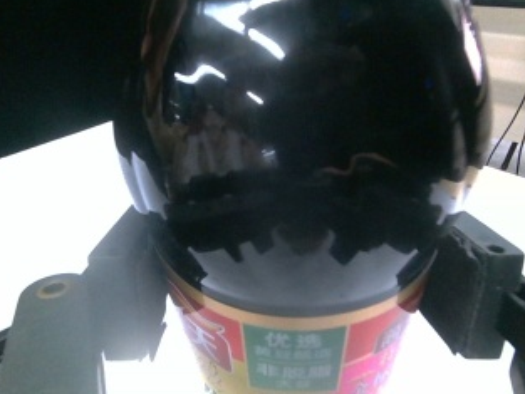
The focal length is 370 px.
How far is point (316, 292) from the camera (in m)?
0.061
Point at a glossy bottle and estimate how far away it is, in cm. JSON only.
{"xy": [302, 121], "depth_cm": 4.8}
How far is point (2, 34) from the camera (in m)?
0.500
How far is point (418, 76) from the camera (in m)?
0.047
